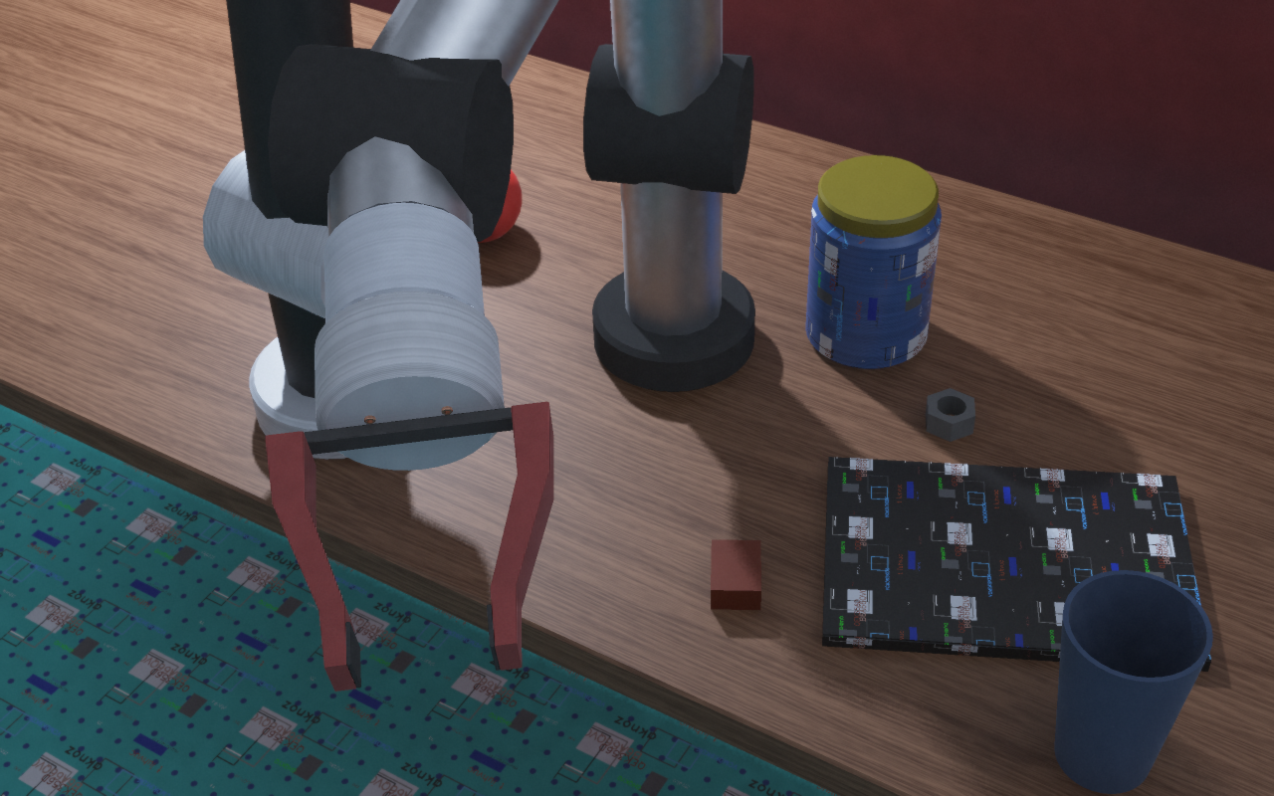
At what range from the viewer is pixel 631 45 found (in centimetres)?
101.6

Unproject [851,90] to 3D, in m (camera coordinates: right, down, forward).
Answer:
(0.194, -0.279, 1.485)

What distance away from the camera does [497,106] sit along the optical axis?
82.3 cm

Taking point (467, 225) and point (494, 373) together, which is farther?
point (467, 225)

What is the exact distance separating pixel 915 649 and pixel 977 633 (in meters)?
0.04

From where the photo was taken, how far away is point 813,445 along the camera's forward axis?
3.708 feet

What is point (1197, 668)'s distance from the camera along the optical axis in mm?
836

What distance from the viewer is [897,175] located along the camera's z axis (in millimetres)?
1139

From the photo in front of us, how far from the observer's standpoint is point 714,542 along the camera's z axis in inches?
40.93

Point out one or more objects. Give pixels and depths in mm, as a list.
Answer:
- cup [1113,704]: 852 mm
- block [736,575]: 1018 mm

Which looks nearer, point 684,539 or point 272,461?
point 272,461

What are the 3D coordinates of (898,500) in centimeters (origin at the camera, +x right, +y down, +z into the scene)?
(17.1, 6.7, 107.4)

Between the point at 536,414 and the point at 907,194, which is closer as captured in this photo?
the point at 536,414

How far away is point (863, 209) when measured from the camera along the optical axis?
1.11 m

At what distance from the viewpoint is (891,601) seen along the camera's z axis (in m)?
1.01

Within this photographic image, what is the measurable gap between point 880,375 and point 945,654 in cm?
25.7

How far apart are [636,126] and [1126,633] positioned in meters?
0.43

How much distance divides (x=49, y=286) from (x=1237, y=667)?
911 mm
